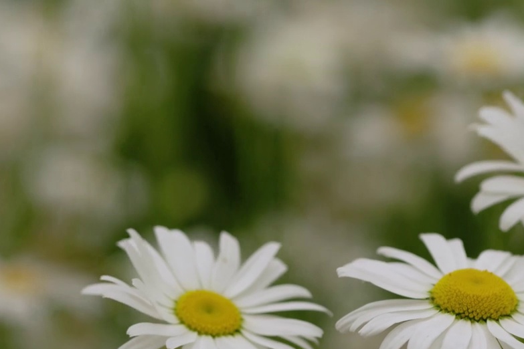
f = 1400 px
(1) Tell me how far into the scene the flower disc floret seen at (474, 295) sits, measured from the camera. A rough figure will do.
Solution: 26 cm
